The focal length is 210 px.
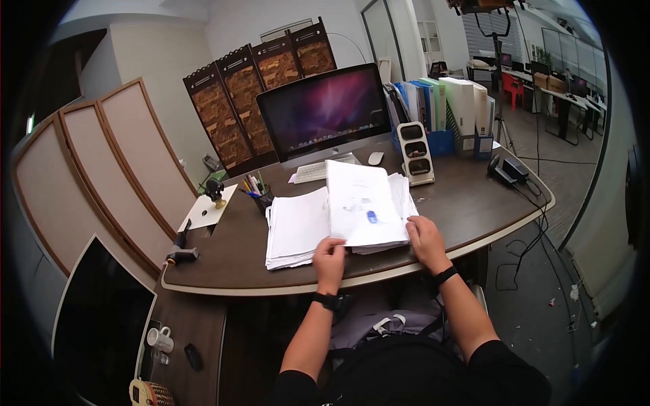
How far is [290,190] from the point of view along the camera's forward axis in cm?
87.8

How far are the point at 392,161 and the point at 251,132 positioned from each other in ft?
7.356

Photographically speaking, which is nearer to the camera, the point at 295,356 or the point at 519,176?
the point at 295,356

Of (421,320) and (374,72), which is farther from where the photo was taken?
(374,72)

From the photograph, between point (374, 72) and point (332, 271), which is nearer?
point (332, 271)

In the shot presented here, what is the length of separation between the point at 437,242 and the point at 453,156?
538 mm

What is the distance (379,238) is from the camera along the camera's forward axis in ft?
1.722

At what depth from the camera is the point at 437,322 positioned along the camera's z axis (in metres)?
0.437

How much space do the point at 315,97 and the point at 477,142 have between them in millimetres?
717

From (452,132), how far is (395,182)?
39.8cm

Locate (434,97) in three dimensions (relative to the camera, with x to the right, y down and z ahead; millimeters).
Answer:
(442, -400, 688)

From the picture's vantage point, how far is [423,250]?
18.09 inches

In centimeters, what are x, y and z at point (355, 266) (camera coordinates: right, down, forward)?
(8.4, 18.7, 53.9)

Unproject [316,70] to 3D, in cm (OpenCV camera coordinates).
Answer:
(-9.0, -142.5, 204.9)

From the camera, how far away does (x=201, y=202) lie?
1.063 metres

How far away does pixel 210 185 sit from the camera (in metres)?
0.918

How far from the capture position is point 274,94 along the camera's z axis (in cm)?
76.0

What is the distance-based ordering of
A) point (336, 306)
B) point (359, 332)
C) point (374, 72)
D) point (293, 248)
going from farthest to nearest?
point (374, 72), point (293, 248), point (359, 332), point (336, 306)

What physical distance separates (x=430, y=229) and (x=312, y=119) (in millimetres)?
622

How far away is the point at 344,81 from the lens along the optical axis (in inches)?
30.44

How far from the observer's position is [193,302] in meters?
0.634

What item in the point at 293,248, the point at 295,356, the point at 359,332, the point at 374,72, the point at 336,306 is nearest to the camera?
the point at 295,356

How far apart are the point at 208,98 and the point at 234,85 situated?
40.1 cm
